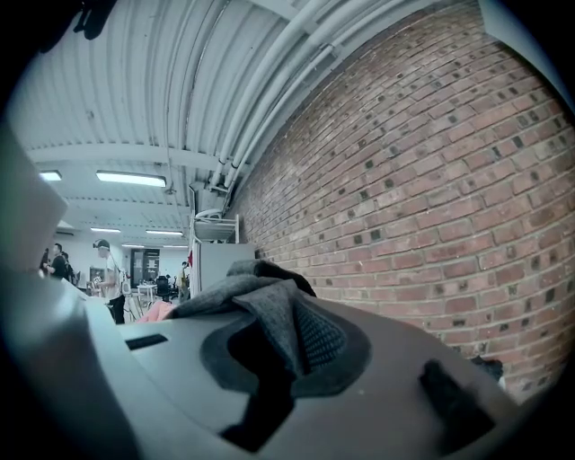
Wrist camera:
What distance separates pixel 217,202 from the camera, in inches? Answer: 98
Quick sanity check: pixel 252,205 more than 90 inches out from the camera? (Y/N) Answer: N
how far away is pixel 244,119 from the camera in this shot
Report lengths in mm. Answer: 1057
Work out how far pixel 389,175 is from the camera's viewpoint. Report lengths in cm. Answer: 44
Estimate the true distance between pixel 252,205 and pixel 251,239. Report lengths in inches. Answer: 16
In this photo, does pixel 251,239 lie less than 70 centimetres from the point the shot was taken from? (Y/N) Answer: N
